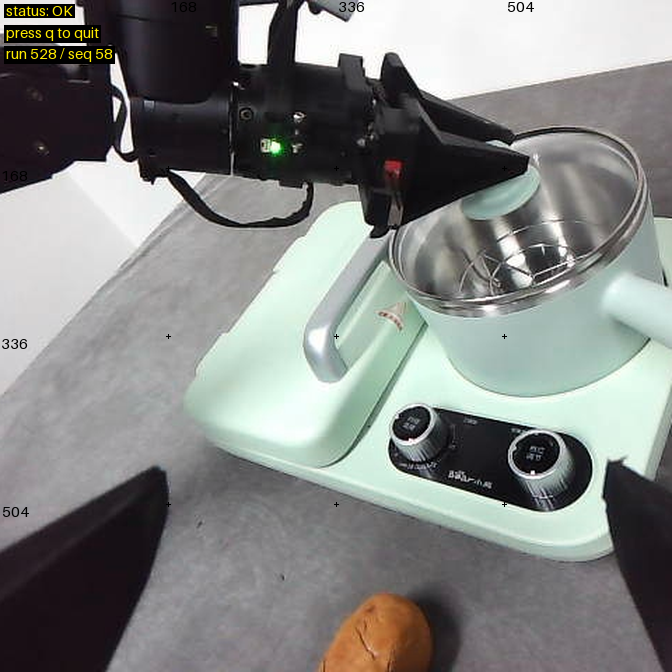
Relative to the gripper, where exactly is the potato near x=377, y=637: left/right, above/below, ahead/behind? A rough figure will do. Left by 5 mm, down by 208 mm, forward by 159 mm
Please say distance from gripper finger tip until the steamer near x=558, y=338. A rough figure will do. 254 mm
